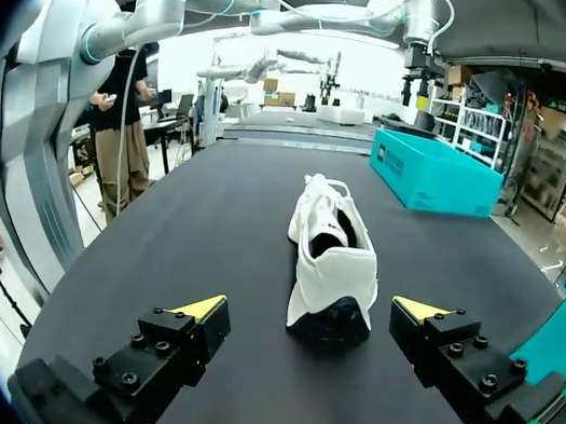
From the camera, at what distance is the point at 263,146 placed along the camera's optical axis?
0.92 metres

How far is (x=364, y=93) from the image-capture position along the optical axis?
3533 millimetres

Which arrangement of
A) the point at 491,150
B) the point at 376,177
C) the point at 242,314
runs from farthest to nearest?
the point at 491,150 → the point at 376,177 → the point at 242,314

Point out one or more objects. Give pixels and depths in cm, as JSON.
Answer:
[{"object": "shoe", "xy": [329, 258], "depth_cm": 17.1}]

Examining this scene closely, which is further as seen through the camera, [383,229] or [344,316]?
[383,229]

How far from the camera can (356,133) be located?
1.47 meters

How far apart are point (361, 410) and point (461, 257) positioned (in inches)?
13.30

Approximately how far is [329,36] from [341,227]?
194.50 inches

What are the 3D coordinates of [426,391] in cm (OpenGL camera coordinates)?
(13.5, -18.0, -13.7)

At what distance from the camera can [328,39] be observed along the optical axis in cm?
359.4

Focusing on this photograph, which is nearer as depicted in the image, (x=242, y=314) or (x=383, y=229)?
(x=242, y=314)

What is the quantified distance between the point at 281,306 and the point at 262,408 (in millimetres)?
124

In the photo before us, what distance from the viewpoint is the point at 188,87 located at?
4227 millimetres

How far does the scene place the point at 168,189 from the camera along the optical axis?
523mm

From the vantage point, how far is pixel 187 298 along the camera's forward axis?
25.1 cm

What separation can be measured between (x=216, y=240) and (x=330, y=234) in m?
0.19

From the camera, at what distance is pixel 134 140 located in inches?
49.02

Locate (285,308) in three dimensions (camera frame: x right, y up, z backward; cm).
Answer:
(0.1, -11.2, -24.8)
